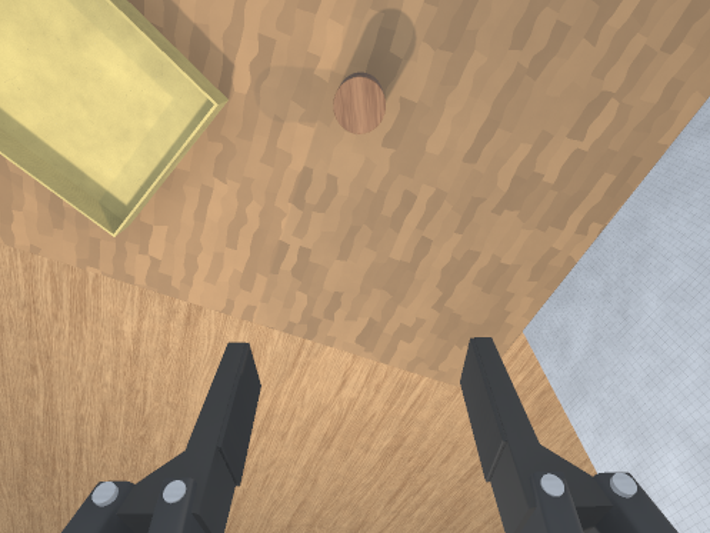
Give me the depth of the tray located at (x=53, y=72). Answer in inches. Number only.

15.6

Where along the depth axis is the point at (x=240, y=237), counting from the camera in inches? Number only.

19.0

Please tell me the depth of the point at (x=297, y=400) as seen from the camera. Answer in inches. Number only.

69.5

What is the depth value of the cylinder located at (x=359, y=103) in inches? Number only.

14.0

What's the camera depth reading for the point at (x=302, y=96) in inches? Number only.

15.9

Along the viewing direction, how far away is the point at (x=329, y=407) in inches? Number only.

70.2

How far back from the lens is the point at (x=116, y=300) in inches? Number only.

59.8

